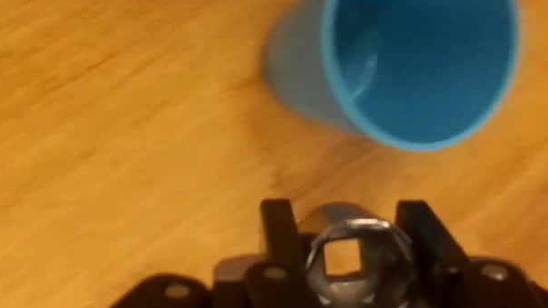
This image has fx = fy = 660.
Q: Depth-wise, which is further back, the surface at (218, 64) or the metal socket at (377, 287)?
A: The surface at (218, 64) is the farther one.
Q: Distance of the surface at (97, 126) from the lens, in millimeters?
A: Close to 267 millimeters.
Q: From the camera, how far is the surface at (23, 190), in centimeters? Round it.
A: Approximately 26 centimeters.
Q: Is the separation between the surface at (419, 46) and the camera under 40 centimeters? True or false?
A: True.
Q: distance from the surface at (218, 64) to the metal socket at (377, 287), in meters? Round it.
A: About 0.15 meters apart.
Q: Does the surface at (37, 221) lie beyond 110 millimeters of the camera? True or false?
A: True.
